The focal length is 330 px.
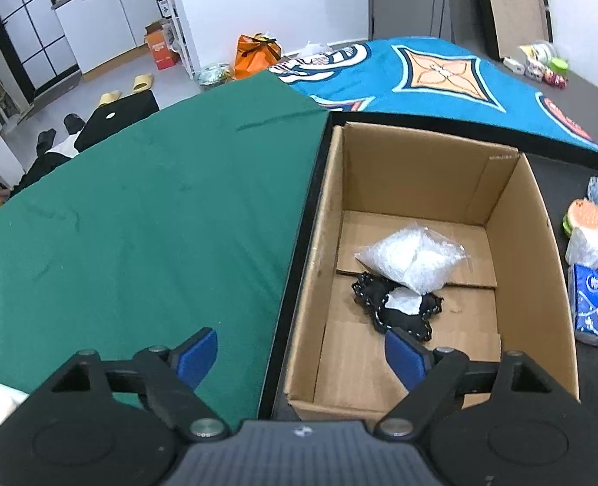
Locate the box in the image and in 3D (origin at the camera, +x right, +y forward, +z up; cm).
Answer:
[518, 243], at (16.2, 19.9, 0.1)

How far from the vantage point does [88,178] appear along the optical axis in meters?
0.409

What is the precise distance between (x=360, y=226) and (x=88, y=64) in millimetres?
2604

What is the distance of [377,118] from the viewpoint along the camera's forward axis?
0.354 meters

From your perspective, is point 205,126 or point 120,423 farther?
point 205,126

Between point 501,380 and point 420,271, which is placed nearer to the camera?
point 501,380

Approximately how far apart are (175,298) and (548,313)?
294 mm

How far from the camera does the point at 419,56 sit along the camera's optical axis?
496 mm

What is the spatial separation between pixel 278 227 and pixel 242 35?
1165 millimetres

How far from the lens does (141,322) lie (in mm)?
268

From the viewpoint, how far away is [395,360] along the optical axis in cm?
11.5

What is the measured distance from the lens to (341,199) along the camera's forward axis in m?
0.250

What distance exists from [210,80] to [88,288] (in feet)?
3.686

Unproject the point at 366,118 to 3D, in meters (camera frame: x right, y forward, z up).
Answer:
(0.079, 0.359, 0.148)

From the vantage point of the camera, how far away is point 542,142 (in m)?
0.308

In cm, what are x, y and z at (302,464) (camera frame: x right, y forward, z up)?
(0.1, 4.8, -3.9)

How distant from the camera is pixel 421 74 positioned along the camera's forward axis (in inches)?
18.14
